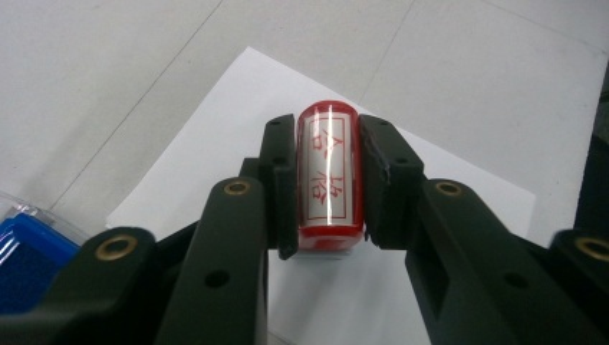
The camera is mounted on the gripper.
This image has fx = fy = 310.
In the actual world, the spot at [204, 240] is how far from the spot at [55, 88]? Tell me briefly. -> About 0.137 m.
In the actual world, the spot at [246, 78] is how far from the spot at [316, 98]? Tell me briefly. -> About 0.035 m.
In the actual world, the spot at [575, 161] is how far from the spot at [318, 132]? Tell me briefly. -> About 0.130 m.
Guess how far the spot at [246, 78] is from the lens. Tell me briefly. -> Roughly 0.150 m.
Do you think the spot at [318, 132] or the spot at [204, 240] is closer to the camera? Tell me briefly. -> Pretty sure it's the spot at [204, 240].
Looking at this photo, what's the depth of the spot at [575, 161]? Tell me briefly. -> 0.146 m or so.
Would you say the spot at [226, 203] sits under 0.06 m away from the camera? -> no
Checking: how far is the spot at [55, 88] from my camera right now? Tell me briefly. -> I'd estimate 0.144 m.
